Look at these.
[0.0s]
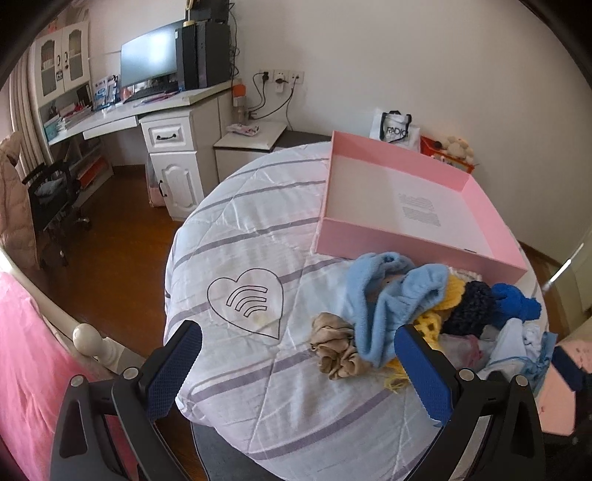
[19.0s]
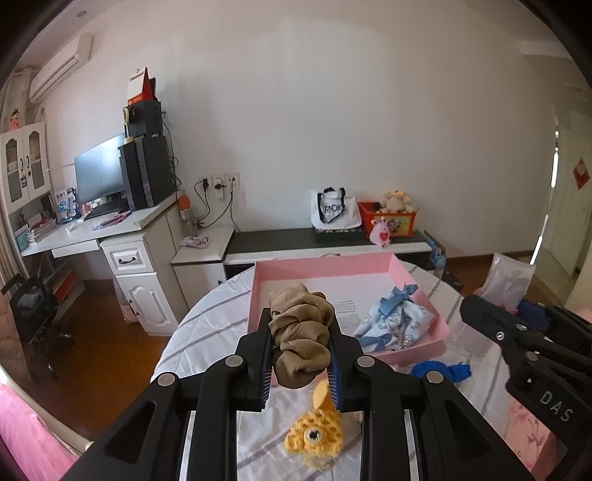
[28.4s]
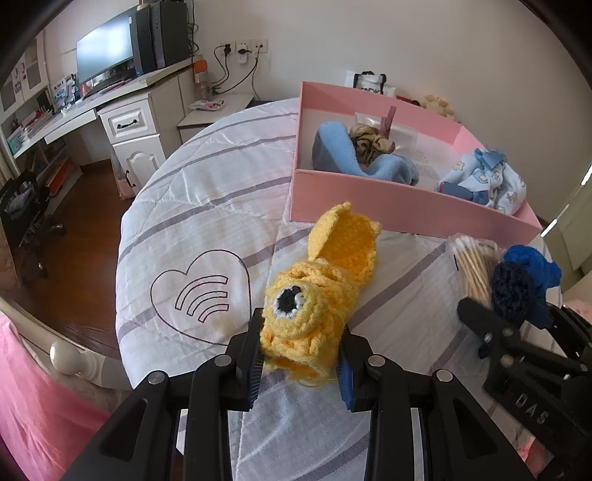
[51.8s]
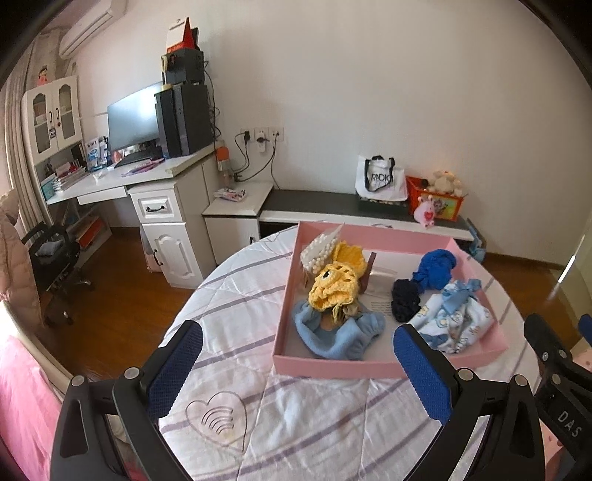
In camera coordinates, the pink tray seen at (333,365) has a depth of 10 in.
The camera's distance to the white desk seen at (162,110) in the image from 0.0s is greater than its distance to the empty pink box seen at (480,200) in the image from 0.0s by 22 in.
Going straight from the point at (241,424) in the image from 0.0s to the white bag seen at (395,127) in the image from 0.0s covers 58 in.
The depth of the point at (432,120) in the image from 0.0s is 45 in.
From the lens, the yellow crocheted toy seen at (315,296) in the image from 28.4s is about 3 in away.
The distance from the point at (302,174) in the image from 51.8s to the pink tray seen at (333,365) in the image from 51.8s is 49 in.
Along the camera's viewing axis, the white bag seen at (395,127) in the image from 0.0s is 44 in out.
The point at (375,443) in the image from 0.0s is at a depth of 5 in.
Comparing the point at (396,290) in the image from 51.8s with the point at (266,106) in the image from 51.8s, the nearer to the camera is the point at (396,290) in the image from 51.8s.
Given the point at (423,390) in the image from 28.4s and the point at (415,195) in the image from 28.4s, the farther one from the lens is the point at (415,195) in the image from 28.4s.
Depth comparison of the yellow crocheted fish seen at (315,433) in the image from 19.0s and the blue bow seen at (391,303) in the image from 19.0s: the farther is the blue bow.
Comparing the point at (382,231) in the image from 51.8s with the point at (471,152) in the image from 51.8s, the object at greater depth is the point at (471,152) in the image from 51.8s.
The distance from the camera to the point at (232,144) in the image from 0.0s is 43 in.
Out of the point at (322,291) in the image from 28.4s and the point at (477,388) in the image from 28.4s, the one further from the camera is the point at (477,388) in the image from 28.4s.
